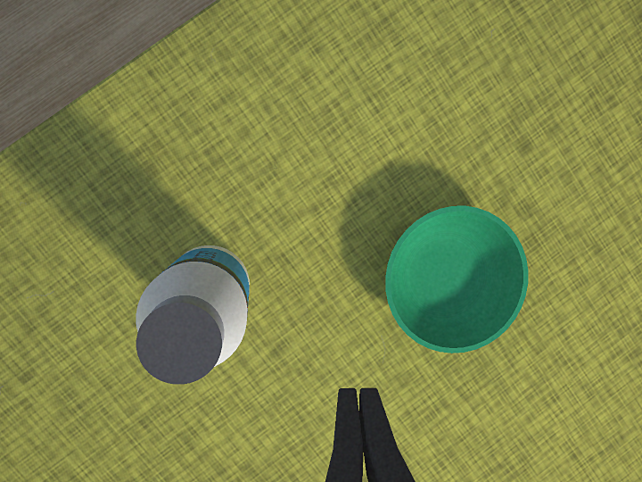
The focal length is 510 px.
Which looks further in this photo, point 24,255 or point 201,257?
point 24,255

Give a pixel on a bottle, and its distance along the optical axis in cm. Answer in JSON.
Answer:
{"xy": [193, 315], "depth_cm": 18.2}

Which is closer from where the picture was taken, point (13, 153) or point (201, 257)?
point (201, 257)

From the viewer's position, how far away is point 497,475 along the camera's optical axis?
333mm

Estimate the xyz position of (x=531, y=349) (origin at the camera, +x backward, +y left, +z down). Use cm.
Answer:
(-32.8, -13.6, 7.0)

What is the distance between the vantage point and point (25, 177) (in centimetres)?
28.0

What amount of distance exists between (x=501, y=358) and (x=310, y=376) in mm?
123

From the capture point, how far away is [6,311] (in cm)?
28.6

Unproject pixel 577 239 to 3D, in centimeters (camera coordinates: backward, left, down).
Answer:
(-32.5, -16.3, -0.1)

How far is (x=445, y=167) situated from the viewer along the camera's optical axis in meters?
0.309

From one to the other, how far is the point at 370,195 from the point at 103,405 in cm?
19.9

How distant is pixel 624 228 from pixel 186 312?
0.286 meters

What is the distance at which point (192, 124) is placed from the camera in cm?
28.8

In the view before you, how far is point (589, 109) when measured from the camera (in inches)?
12.49

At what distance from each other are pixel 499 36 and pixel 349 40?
92 millimetres

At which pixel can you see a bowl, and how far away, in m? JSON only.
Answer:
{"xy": [456, 279], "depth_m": 0.313}

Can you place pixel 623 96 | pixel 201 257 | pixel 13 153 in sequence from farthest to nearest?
pixel 623 96 > pixel 13 153 > pixel 201 257

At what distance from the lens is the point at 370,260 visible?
12.16 inches

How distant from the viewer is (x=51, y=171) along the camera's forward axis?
0.924ft
